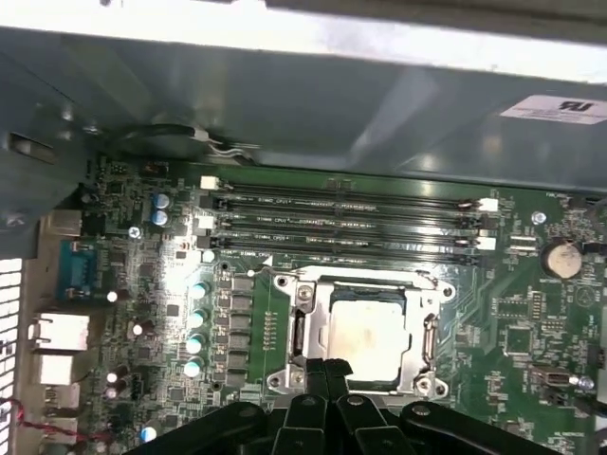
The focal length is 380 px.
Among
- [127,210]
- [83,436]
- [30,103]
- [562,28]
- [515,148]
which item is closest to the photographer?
[562,28]

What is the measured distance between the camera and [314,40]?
0.201 ft

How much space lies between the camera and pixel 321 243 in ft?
0.688

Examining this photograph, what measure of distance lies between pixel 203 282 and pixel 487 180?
0.552ft

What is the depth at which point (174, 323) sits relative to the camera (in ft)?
0.675

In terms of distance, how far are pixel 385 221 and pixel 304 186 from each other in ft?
0.162

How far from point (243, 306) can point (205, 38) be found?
0.159 metres

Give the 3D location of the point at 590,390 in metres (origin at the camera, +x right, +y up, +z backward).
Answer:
(0.169, -0.093, -0.218)

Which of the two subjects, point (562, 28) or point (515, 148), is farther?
point (515, 148)

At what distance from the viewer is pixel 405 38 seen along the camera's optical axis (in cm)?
6.2

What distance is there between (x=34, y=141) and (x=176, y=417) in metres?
0.156

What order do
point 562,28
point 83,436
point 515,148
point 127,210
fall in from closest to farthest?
1. point 562,28
2. point 515,148
3. point 83,436
4. point 127,210

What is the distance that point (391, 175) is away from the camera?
21.2 cm

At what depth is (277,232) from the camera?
0.683ft

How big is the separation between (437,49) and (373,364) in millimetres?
176

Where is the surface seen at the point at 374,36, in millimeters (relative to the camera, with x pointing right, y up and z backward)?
(12, 32, -62)

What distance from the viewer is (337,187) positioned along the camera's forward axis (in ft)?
0.691

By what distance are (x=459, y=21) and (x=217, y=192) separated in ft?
0.498

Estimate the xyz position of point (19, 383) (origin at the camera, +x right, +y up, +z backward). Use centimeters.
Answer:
(-12.7, -6.8, -16.7)

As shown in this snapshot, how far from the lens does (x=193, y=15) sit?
0.060 m

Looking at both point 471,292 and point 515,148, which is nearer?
point 515,148

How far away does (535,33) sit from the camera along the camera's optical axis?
0.063m
